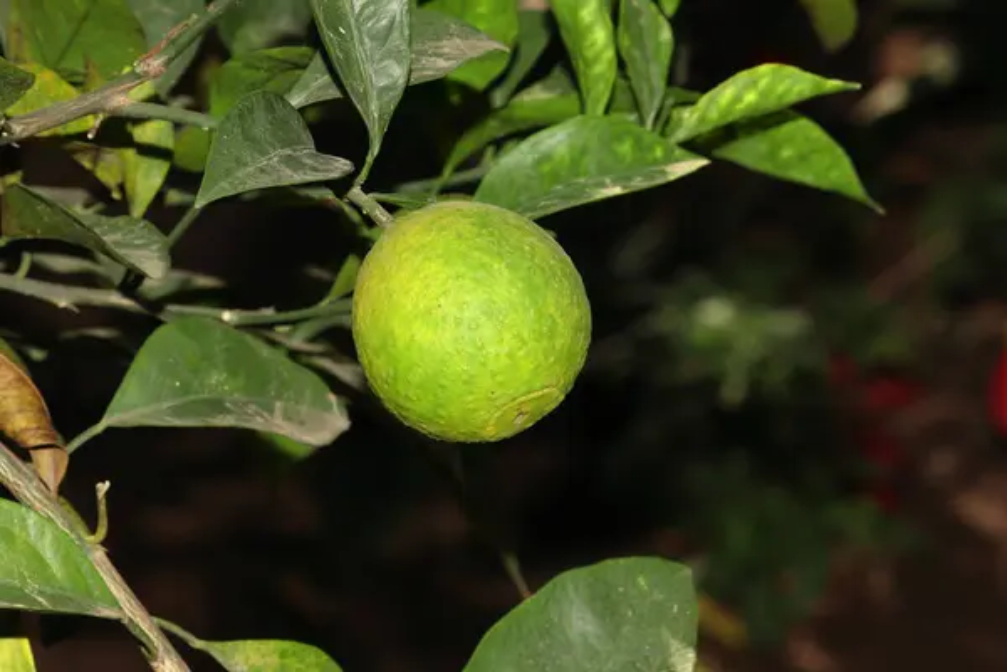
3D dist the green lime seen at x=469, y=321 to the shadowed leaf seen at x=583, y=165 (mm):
88
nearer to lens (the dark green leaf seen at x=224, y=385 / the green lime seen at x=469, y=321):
green lime
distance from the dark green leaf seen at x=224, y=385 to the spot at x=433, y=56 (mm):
113
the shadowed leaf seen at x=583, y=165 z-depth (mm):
646
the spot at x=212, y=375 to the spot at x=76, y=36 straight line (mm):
102
